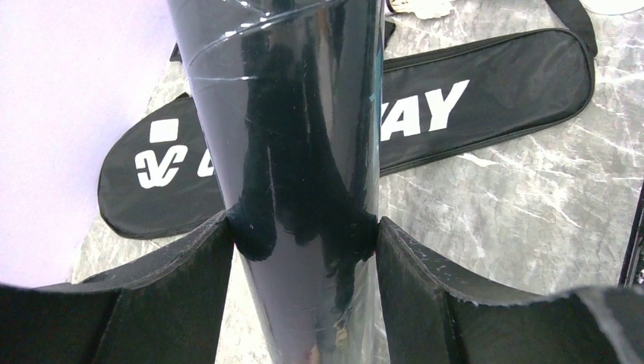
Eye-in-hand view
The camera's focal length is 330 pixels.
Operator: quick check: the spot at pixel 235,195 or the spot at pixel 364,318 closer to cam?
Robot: The spot at pixel 235,195.
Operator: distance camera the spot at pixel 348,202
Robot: 12.1cm.
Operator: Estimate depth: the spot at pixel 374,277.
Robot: 15.0cm.
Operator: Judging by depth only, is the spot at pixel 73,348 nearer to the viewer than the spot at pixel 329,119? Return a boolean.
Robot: True
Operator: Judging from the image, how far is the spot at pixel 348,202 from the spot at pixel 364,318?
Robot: 6.1cm.
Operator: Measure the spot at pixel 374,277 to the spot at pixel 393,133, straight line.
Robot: 23.3cm.
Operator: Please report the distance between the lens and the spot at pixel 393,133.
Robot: 35.5cm.
